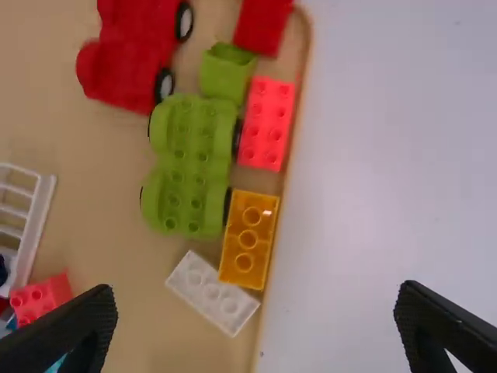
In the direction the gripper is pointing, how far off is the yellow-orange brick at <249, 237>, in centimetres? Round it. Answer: Around 10 cm forward.
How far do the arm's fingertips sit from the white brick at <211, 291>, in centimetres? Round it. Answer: Looks like 13 cm.
